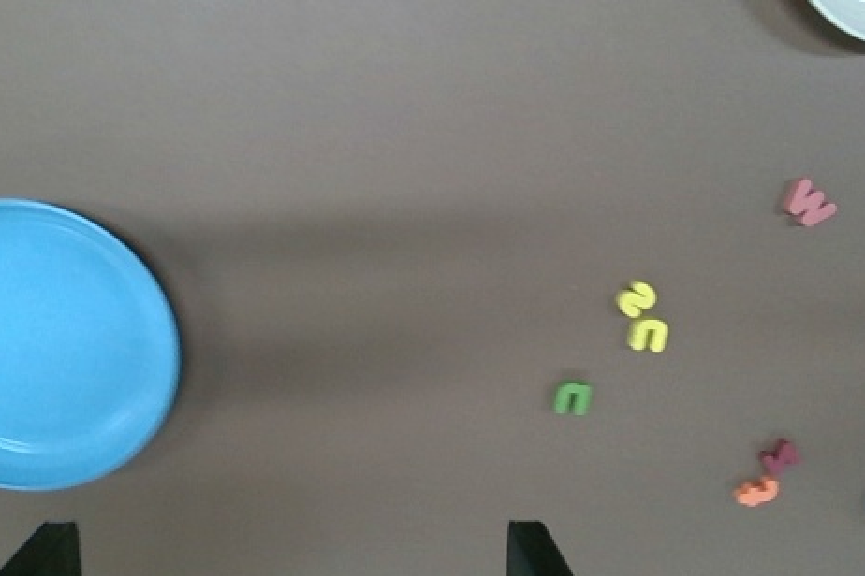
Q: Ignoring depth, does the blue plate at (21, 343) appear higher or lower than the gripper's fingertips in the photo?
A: higher
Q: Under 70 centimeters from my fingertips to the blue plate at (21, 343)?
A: yes
